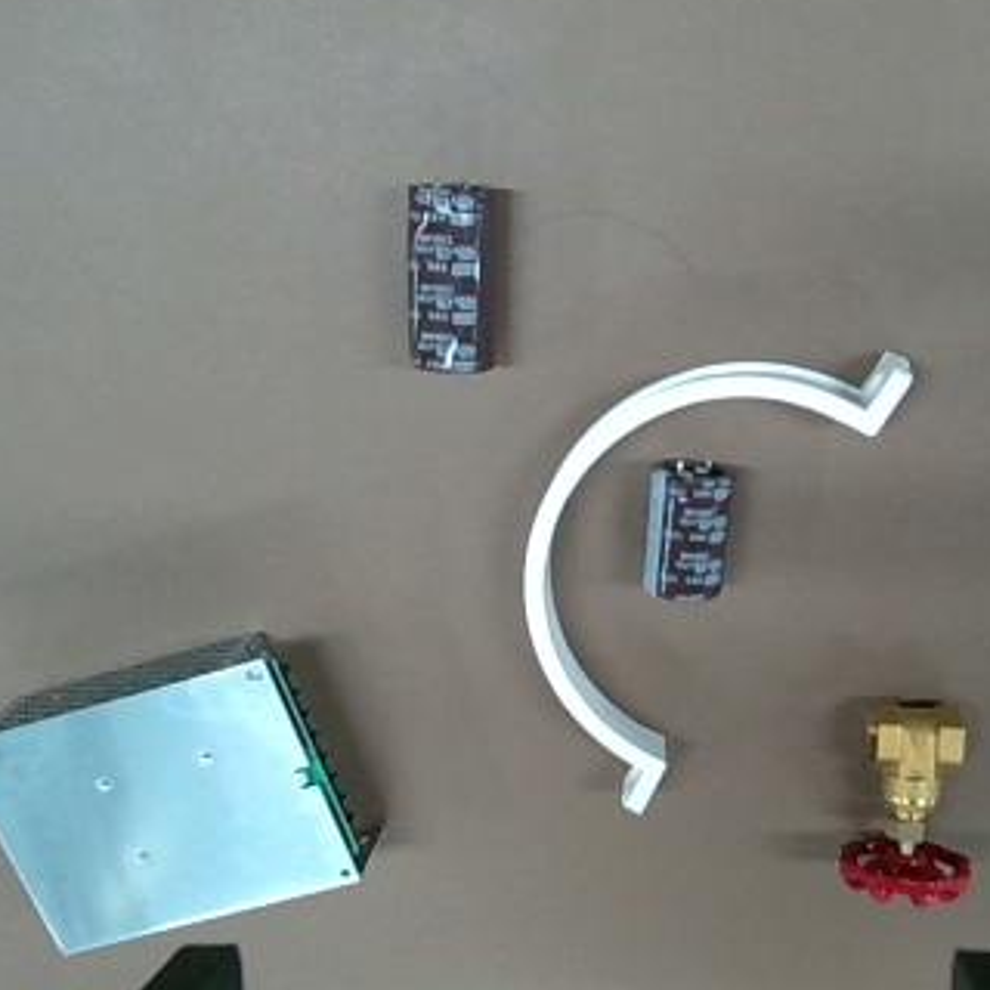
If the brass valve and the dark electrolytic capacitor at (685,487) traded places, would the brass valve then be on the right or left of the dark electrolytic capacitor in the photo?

left

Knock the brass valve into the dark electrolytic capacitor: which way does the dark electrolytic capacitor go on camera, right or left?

left

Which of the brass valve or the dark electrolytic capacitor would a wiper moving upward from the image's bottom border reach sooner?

the brass valve

